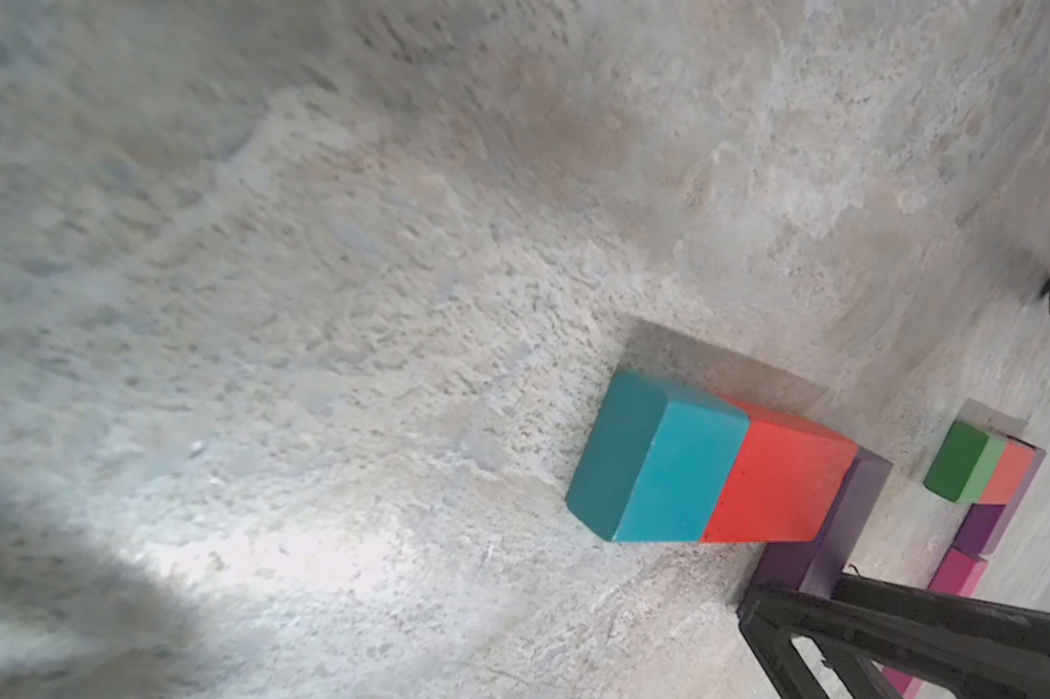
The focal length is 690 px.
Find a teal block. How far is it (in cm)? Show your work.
Pixel: (663, 445)
Edge pixels: (623, 541), (687, 387)
Size in pixels = √((687 - 623)² + (541 - 387)²) = 167 px
Physical size ≈ 3.0 cm
Depth = focal length · physical size / size in pixels = 690 · 3.0 / 167 = 12.4 cm
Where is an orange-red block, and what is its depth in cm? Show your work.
Pixel: (793, 459)
Edge pixels: (768, 542), (796, 417)
Size in pixels = √((796 - 768)² + (542 - 417)²) = 128 px
Physical size ≈ 3.2 cm
Depth = focal length · physical size / size in pixels = 690 · 3.2 / 128 = 17.2 cm
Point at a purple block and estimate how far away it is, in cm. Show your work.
Pixel: (799, 566)
Edge pixels: (789, 589), (861, 447)
Size in pixels = √((861 - 789)² + (589 - 447)²) = 159 px
Physical size ≈ 4.4 cm
Depth = focal length · physical size / size in pixels = 690 · 4.4 / 159 = 19.1 cm
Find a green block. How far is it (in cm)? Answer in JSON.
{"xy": [971, 451], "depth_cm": 27.8}
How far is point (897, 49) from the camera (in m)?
0.151
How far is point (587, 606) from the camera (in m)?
0.159
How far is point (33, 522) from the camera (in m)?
0.078
